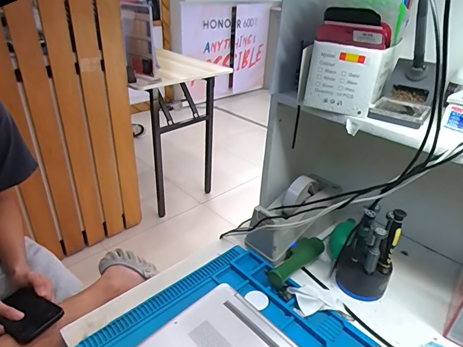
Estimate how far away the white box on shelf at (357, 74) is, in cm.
52.2
